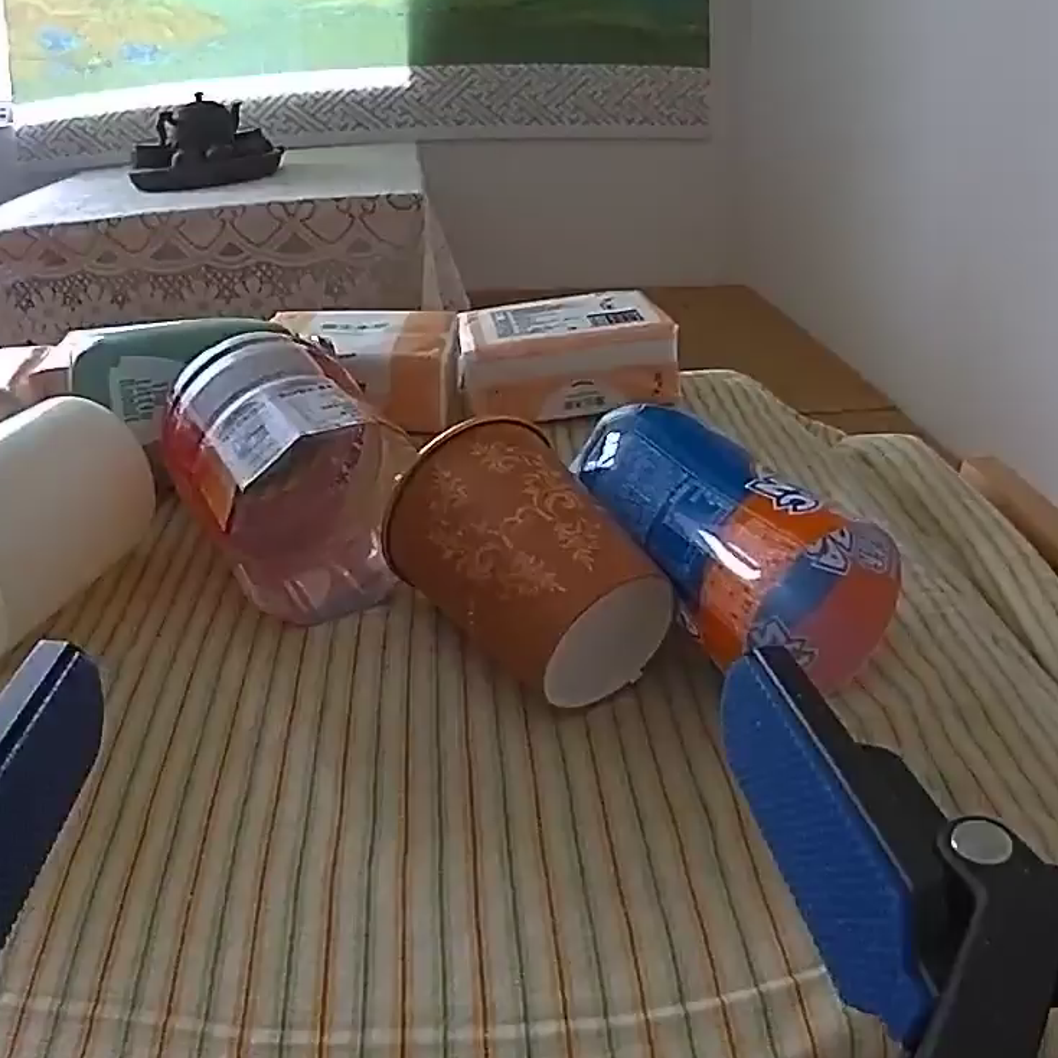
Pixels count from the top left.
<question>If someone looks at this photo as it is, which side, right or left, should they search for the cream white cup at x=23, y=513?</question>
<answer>Left.</answer>
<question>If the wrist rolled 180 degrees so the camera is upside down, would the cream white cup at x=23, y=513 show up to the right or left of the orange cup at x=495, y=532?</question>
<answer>Right.</answer>
